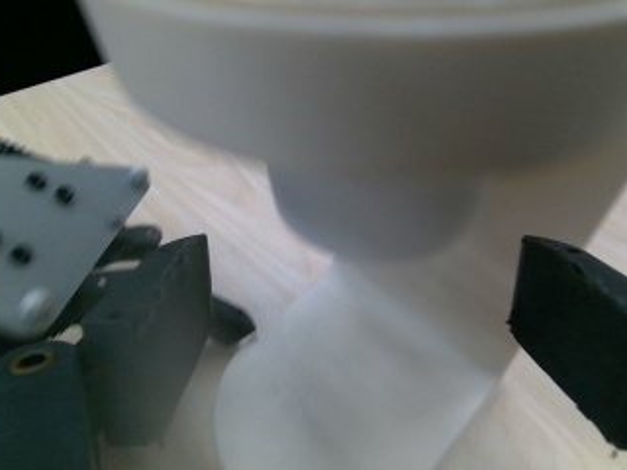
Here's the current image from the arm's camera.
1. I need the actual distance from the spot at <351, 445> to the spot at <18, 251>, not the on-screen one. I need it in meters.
0.148
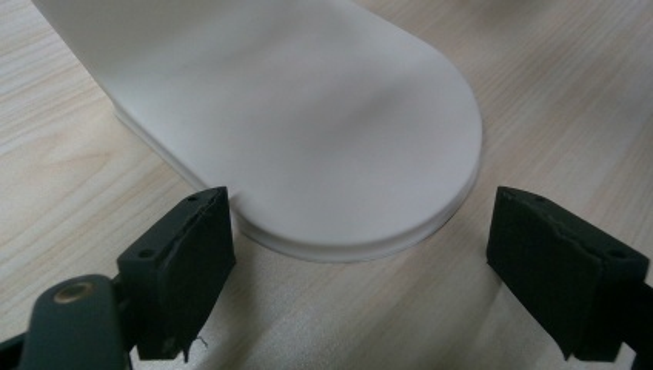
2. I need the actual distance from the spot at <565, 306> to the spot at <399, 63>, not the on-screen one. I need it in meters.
0.097
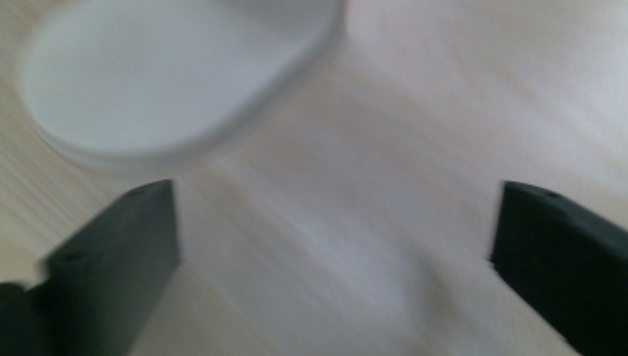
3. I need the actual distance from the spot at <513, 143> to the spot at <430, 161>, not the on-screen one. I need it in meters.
0.036
